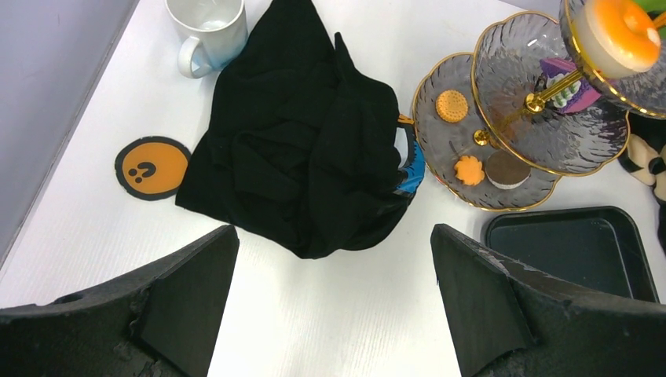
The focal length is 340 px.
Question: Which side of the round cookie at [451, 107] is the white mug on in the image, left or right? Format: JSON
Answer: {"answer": "left"}

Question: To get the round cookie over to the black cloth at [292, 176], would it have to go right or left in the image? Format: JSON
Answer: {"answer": "left"}

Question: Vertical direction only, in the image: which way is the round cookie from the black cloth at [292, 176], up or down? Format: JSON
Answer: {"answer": "up"}

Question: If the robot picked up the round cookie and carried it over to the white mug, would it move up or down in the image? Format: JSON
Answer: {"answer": "up"}

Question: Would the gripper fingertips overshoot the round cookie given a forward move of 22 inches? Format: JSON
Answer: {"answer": true}

